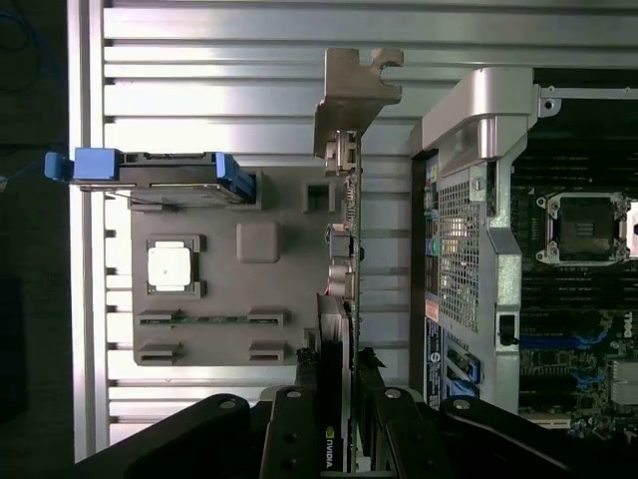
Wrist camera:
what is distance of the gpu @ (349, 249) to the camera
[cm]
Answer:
14.9 cm.
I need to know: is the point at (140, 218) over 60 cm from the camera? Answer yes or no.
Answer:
No.
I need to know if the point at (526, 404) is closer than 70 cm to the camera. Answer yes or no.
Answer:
Yes.
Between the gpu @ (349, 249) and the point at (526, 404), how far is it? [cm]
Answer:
36.7 cm.
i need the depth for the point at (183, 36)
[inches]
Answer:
16.2 in.
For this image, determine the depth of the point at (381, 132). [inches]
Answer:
16.3 in.
